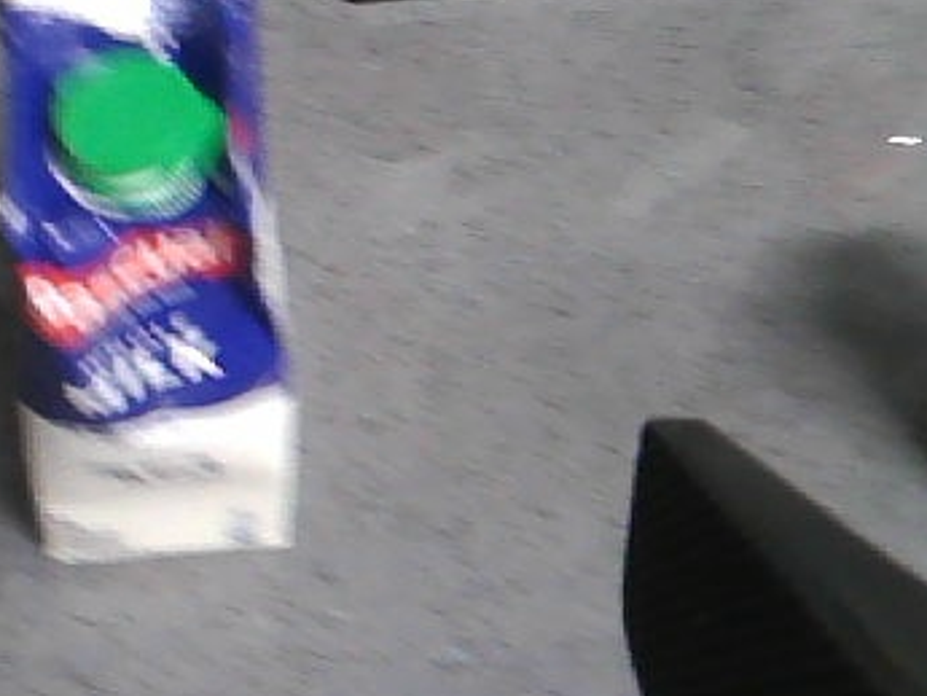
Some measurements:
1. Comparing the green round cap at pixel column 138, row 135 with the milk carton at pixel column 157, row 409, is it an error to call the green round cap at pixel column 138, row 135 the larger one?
Yes.
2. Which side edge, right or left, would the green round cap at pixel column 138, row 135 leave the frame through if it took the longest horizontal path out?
Right.
